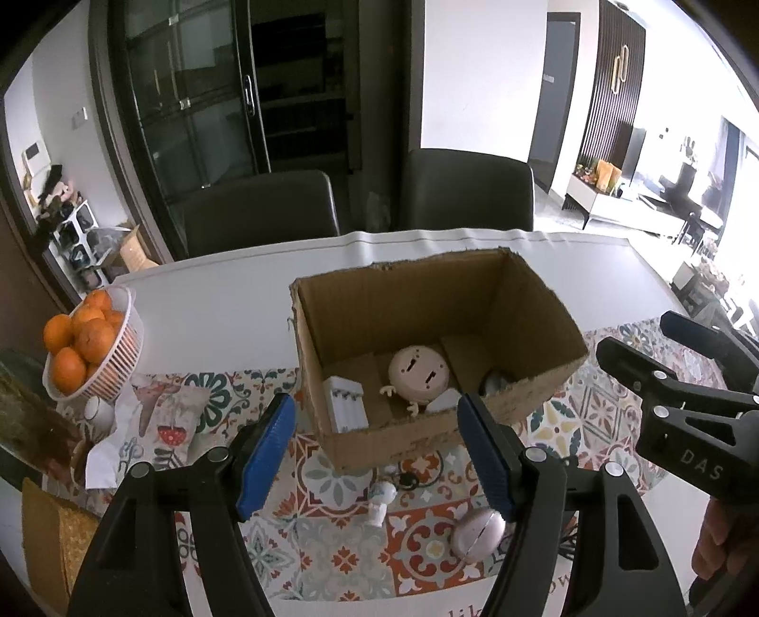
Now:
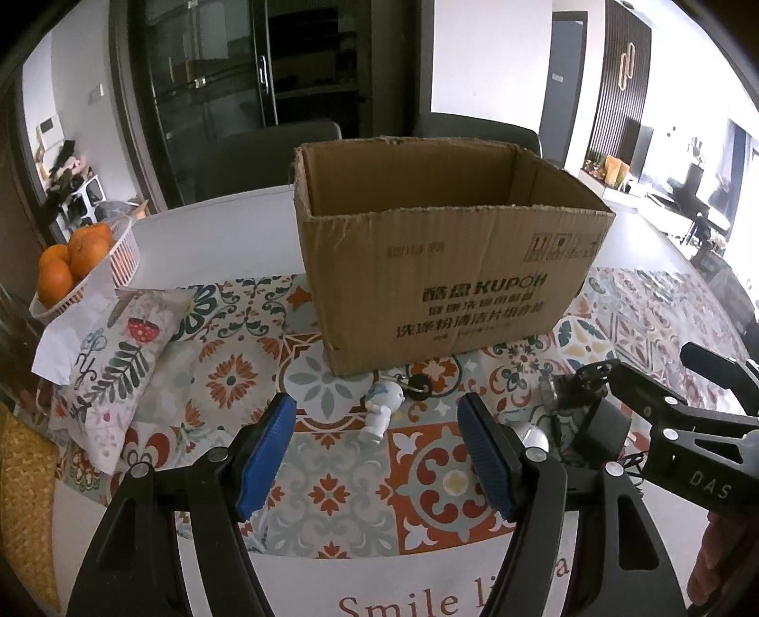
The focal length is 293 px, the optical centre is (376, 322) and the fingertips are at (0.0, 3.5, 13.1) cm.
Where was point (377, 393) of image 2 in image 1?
[376, 495]
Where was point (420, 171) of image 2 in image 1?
[411, 289]
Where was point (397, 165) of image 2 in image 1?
[389, 289]
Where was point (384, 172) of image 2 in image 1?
[377, 295]
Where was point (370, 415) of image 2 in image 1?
[372, 510]
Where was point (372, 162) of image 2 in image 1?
[365, 288]
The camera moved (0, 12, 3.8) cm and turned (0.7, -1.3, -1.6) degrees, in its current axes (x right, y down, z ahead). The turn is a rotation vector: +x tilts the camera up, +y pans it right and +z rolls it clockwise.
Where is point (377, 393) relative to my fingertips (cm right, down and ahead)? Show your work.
Same point in image 1: (376, 495)
Lens distortion: too large to triangulate
Depth ≈ 20.9 cm
Right of the camera = (x - centre x) × depth / focal length = (377 - 376) × 20.9 / 293 = 0.1 cm
Down from the camera = (y - centre y) × depth / focal length = (393 - 322) × 20.9 / 293 = 5.1 cm
From the fingertips = (right, down, depth) - fingertips = (0.1, 5.1, 20.9) - (0.0, 3.5, 13.1) = (0.1, 1.6, 7.8) cm
Is that point where the fingertips would close? no
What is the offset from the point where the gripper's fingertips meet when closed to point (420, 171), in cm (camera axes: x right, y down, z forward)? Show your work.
Same point in image 1: (411, 289)
Lens distortion: too large to triangulate
Depth ≈ 25.7 cm
Right of the camera ≈ 4.4 cm
Down from the camera ≈ -14.9 cm
From the fingertips = (right, down, depth) - fingertips = (4.4, -14.9, 25.7) - (0.0, 3.5, 13.1) = (4.4, -18.4, 12.6) cm
Is that point where the fingertips would close? no
